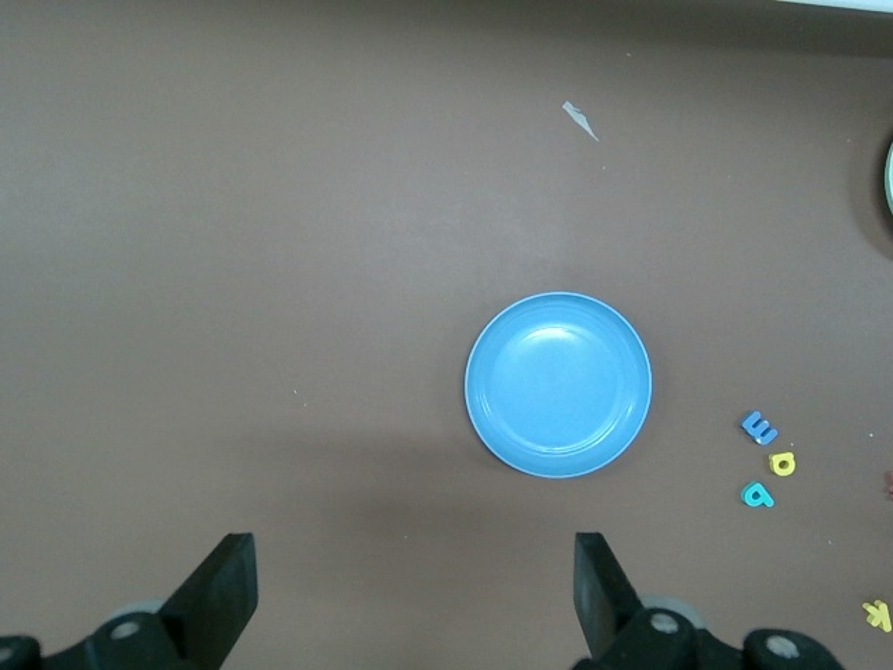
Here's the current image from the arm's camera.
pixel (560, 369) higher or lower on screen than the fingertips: higher
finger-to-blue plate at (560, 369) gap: 17.4 inches
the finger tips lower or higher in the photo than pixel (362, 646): higher
